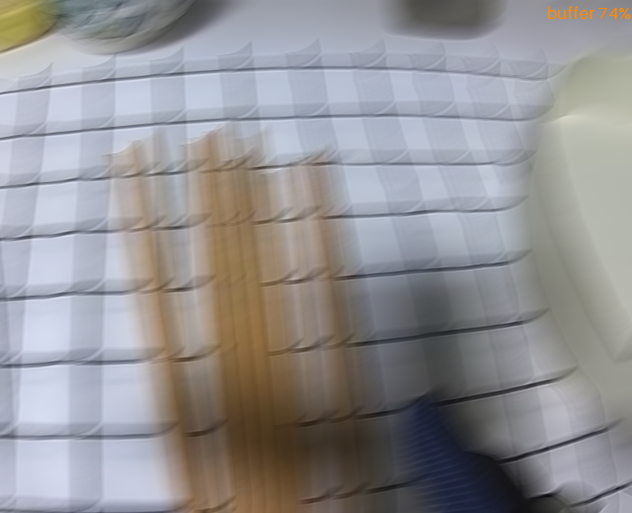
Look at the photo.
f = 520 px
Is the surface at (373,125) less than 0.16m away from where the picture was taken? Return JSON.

{"result": false}

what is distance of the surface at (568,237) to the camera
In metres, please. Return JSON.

{"result_m": 0.235}

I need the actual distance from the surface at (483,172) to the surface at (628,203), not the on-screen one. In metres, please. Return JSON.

{"result_m": 0.117}

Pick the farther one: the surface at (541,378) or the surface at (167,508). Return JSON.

{"result": "surface at (541,378)"}

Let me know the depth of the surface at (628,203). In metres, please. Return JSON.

{"result_m": 0.325}

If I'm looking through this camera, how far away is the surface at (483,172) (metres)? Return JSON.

{"result_m": 0.342}

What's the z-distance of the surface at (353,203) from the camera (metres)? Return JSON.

{"result_m": 0.311}

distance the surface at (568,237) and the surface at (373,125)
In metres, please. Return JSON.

{"result_m": 0.157}

